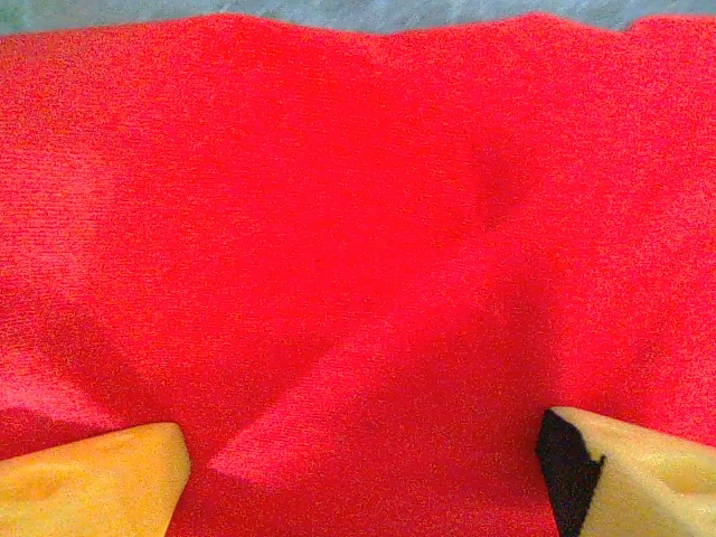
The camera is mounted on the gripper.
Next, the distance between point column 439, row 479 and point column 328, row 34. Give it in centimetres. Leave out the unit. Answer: 9.4
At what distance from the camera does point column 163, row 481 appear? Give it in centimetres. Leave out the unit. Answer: 8.3
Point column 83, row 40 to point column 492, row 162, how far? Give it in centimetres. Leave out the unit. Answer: 7.7
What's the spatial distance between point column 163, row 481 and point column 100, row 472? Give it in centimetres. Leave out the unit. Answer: 1.7
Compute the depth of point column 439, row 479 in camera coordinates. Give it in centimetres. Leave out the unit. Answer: 9.8
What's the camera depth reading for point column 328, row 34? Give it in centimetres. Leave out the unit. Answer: 7.8
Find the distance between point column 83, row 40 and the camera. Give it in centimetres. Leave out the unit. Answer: 7.7
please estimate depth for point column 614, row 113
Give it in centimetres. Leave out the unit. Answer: 8.4
